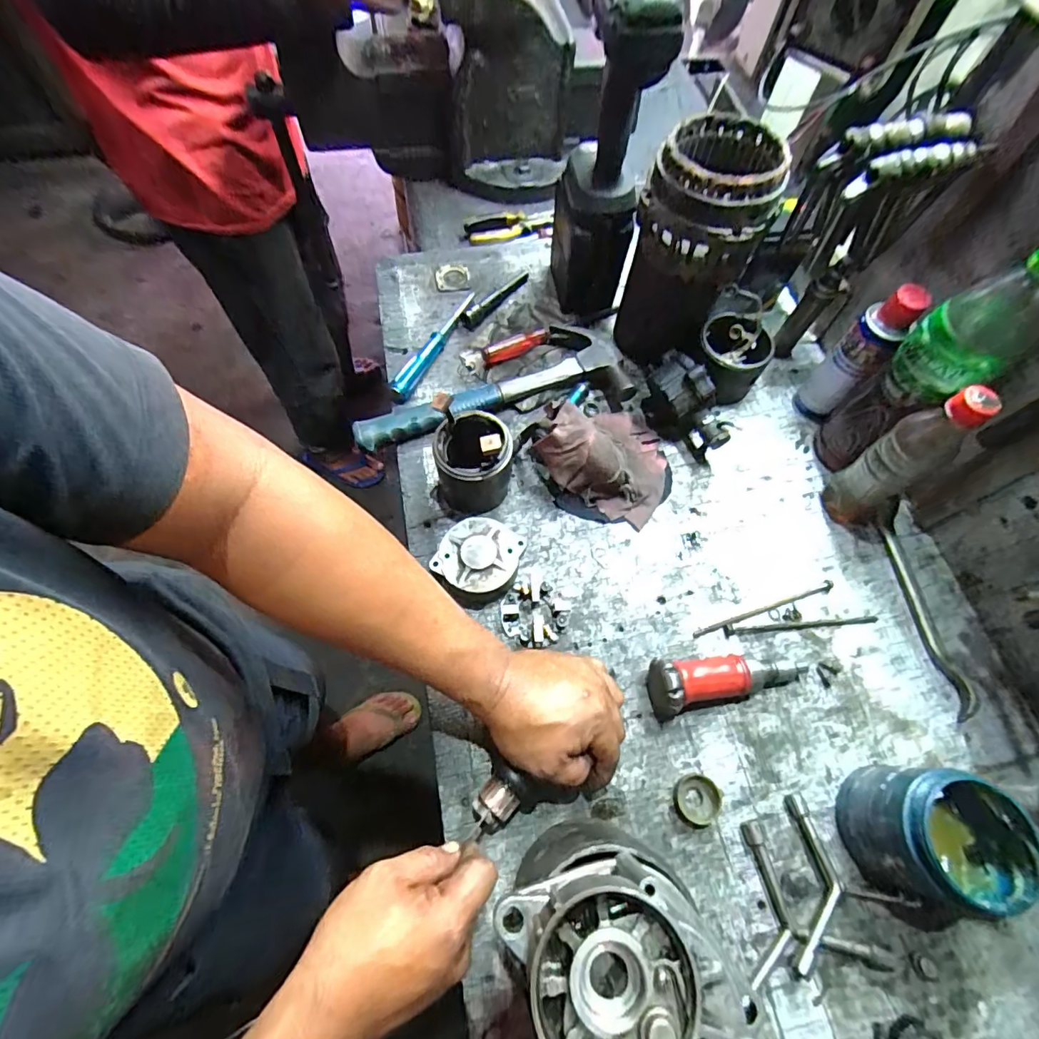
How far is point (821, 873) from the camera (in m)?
0.411
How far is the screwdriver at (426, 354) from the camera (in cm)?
63.7
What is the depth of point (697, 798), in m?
0.444
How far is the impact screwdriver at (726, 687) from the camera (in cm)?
47.5
